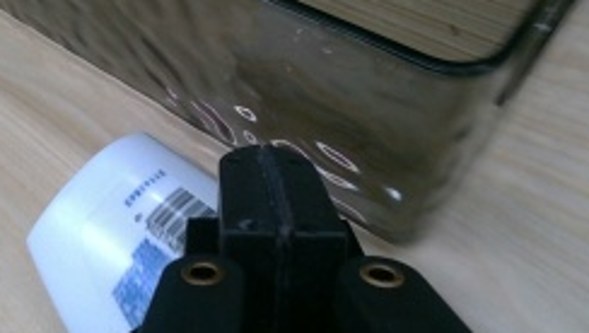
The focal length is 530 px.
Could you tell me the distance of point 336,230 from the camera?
79 millimetres

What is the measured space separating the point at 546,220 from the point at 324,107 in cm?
8.2

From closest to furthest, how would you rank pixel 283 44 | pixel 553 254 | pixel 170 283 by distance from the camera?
pixel 170 283 → pixel 283 44 → pixel 553 254

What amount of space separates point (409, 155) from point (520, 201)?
64mm

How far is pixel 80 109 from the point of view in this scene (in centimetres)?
19.3

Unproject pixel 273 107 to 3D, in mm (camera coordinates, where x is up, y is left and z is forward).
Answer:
(16, 6, 143)

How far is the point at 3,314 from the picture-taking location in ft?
0.49

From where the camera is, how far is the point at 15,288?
15.4 centimetres

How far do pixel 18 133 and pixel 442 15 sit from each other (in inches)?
6.70

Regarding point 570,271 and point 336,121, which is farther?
point 570,271

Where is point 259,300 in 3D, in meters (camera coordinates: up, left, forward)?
(-0.020, 0.005, 0.078)

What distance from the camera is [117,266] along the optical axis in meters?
0.12

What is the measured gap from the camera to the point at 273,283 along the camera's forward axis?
0.08 m

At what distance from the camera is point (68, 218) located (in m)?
0.13

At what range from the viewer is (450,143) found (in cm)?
11.6

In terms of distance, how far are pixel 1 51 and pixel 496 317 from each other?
211 millimetres

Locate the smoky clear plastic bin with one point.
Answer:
(278, 66)

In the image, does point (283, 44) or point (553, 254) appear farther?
point (553, 254)
